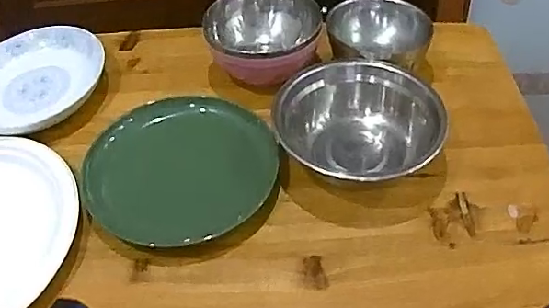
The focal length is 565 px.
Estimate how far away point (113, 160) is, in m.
0.48
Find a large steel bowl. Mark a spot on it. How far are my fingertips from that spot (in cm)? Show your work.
Where the fingertips would meet: at (318, 301), depth ≈ 12.9 cm
Large steel bowl: at (361, 119), depth ≈ 52.1 cm
Ahead = object depth − fingertip depth = 52.1 − 12.9 = 39.2 cm
Right of the fingertips ≈ 4.3 cm
Down from the fingertips ≈ -6.1 cm
Distance = √(ahead² + right² + down²) = √(39.2² + 4.3² + (-6.1)²) = 39.9 cm
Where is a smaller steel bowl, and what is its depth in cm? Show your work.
Location: (380, 29)
Edge pixels: (325, 20), (430, 40)
Apparent span = √((430 − 325)² + (40 − 20)²) = 107 px
Physical span ≈ 10.9 cm
Depth = focal length × physical span ÷ apparent span = 565 × 10.9 ÷ 107 = 57.6 cm
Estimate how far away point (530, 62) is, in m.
1.05
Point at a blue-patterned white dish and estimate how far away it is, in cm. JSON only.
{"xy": [30, 78], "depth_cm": 57.9}
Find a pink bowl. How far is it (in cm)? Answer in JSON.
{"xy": [263, 32], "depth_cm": 57.8}
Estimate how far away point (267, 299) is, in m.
0.41
